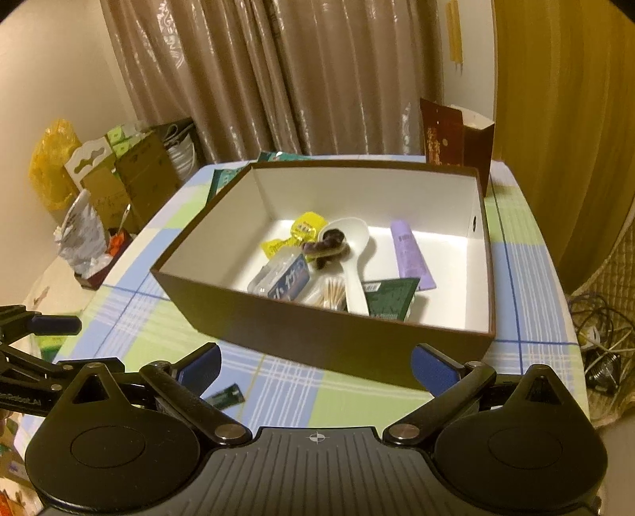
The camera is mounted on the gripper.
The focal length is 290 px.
Let me know the depth of the green sachet at column 391, row 298. Round it. Answer: Approximately 13 inches.
quick check: the small dark green tube at column 226, row 397 or the white spoon at column 355, row 273 closer to cam? Answer: That would be the small dark green tube.
How far does the spot at pixel column 291, row 388 lie from the point of view of this shot? Round it. Answer: Estimated at 12 inches.
How far back from the lens is the purple tube at column 408, row 254? Round it. Answer: Estimated at 15 inches.
